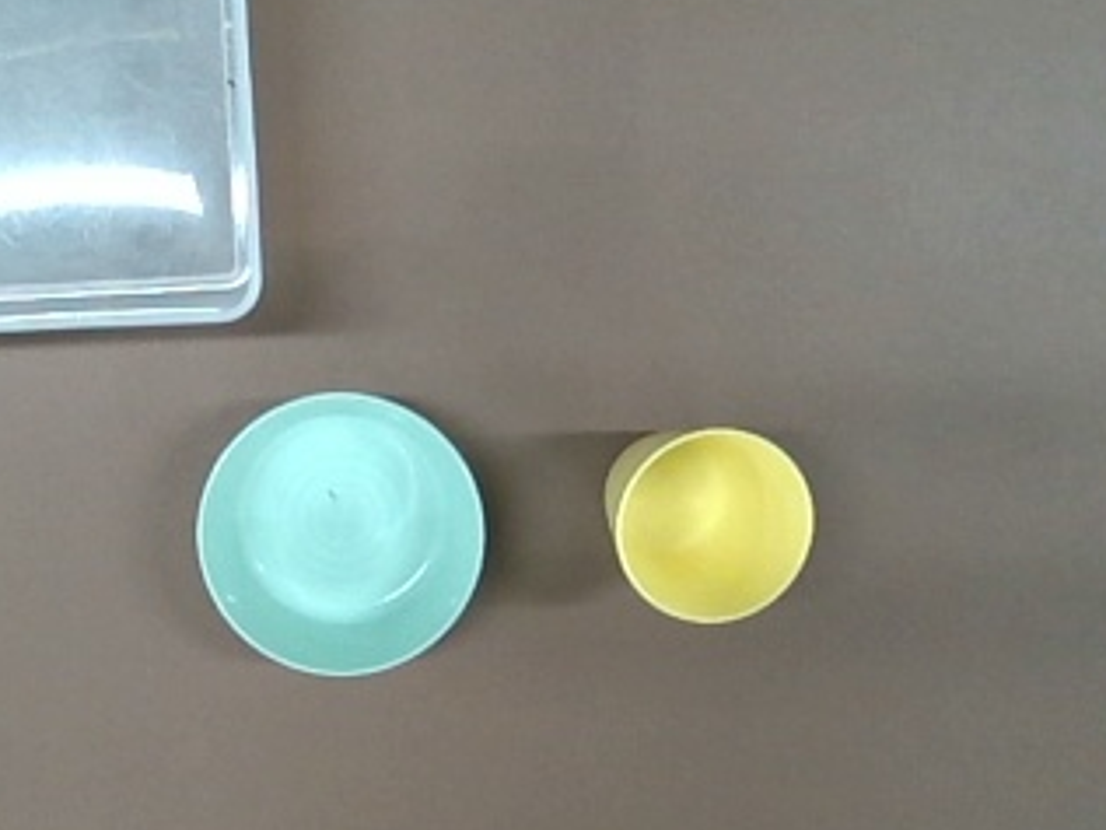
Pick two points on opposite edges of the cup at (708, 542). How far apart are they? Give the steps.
Actual size ≈ 8.5 cm
Edges: (708, 429), (708, 625)
Size in the image = 625 − 429 = 196 px
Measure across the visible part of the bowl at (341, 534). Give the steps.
Actual size ≈ 12.4 cm
Edges: (197, 534), (488, 534)
Size in the image = 488 − 197 = 291 px
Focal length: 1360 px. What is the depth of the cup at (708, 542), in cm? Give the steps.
Distance from the camera = focal length × actual size / size in the image = 1360 × 8.5 / 196 = 59.0 cm
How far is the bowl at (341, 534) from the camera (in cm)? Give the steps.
Distance from the camera = focal length × actual size / size in the image = 1360 × 12.4 / 291 = 58.0 cm
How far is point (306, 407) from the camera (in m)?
0.58
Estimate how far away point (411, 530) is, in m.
0.61
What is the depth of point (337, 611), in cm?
60.9
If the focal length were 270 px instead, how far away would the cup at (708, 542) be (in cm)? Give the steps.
Distance from the camera = focal length × actual size / size in the image = 270 × 8.5 / 196 = 11.7 cm
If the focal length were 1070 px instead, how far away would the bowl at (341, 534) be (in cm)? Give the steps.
Distance from the camera = focal length × actual size / size in the image = 1070 × 12.4 / 291 = 45.6 cm
